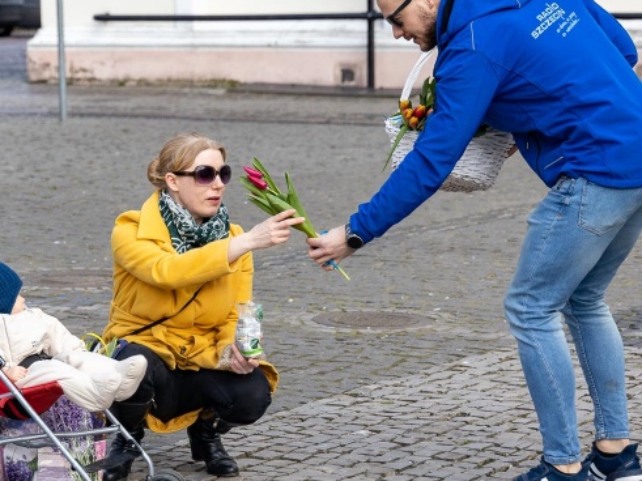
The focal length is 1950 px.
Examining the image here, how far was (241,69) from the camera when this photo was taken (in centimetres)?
2379

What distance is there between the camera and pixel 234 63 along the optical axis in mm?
23818

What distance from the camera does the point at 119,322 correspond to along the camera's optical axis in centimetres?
608

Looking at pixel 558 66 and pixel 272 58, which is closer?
pixel 558 66

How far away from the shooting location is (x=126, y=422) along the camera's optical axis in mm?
5883

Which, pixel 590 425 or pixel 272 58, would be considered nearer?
pixel 590 425

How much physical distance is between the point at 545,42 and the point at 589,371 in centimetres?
109

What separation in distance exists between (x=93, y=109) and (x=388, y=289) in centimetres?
1166

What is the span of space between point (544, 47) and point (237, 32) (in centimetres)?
1855

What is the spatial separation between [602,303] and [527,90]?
791mm

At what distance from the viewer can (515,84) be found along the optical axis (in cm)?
544

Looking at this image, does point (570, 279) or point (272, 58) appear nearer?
point (570, 279)

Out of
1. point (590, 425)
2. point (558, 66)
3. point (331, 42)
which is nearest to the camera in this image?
point (558, 66)

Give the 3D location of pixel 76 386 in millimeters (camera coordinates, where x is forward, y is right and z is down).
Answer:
(5565, -697, 416)

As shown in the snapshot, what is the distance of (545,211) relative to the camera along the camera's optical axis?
556 cm

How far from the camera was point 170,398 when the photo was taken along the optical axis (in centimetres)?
593

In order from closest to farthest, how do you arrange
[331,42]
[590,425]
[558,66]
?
1. [558,66]
2. [590,425]
3. [331,42]

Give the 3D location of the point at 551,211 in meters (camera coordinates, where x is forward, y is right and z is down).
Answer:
(5.54, 0.65, -0.08)

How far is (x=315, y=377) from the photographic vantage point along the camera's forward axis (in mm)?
7610

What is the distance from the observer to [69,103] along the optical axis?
21.8 meters

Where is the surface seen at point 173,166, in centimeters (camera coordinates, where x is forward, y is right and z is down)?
(589, -45, -22)

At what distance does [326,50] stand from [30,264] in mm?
13004

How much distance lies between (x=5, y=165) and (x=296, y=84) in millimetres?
8529
